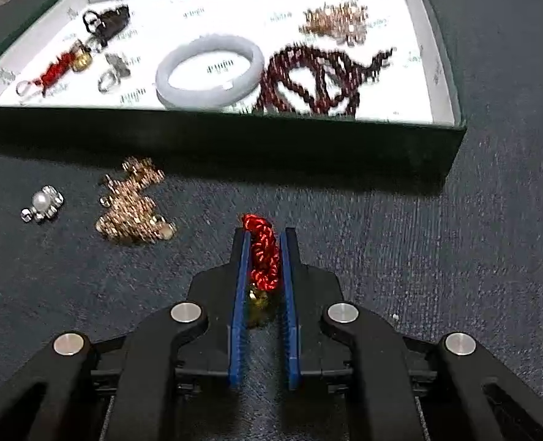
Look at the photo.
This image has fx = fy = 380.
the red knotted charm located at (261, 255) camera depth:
13 centimetres
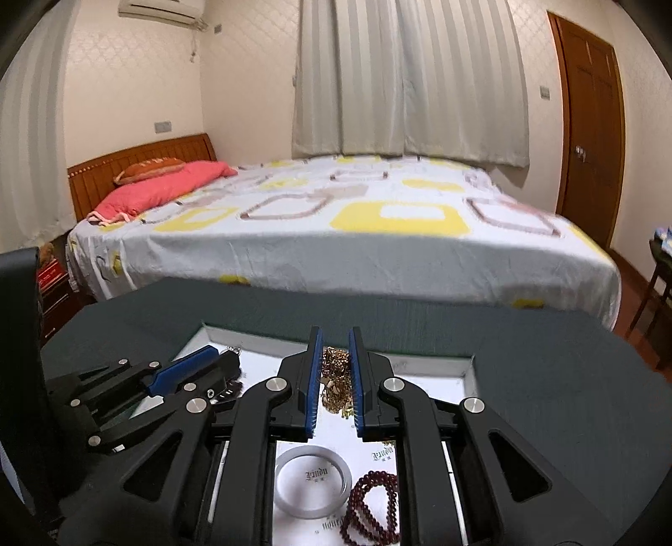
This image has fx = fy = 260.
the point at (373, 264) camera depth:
43 centimetres
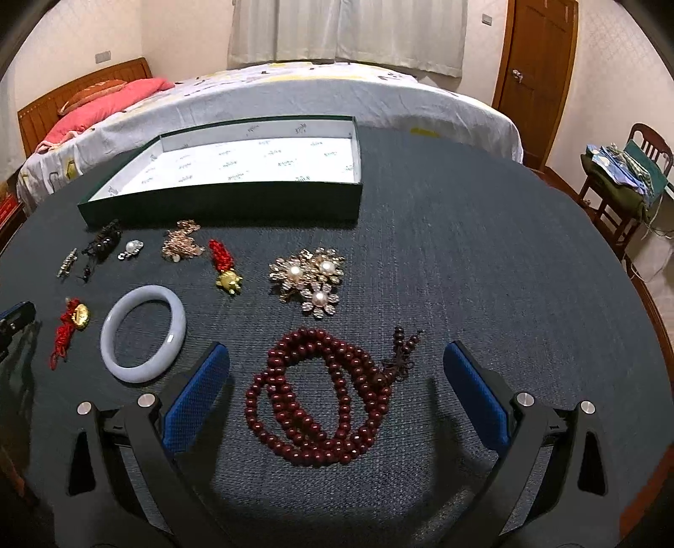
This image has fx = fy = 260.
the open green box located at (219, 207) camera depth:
20 centimetres
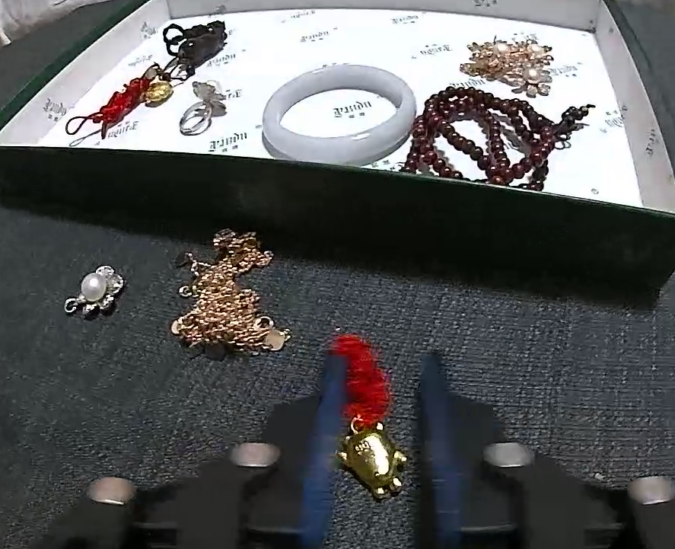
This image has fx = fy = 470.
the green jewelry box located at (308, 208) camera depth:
15 centimetres
